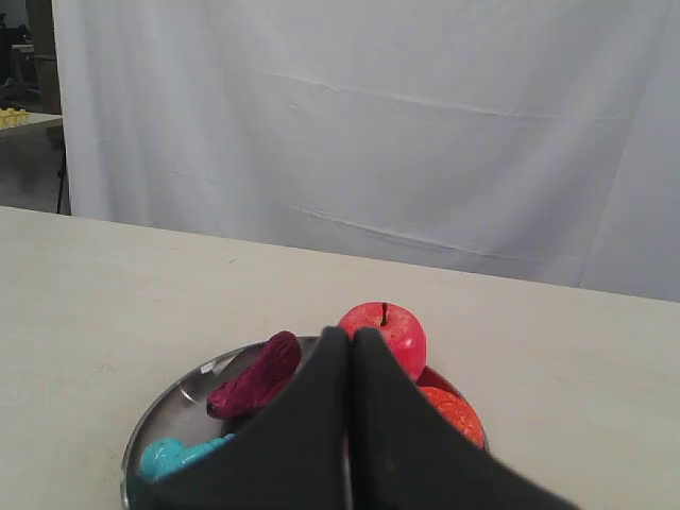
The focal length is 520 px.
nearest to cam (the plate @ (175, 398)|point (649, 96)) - the plate @ (175, 398)
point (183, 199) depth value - 47.3 inches
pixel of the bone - (170, 457)
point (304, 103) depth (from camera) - 42.2 inches
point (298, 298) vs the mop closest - no mop in this image
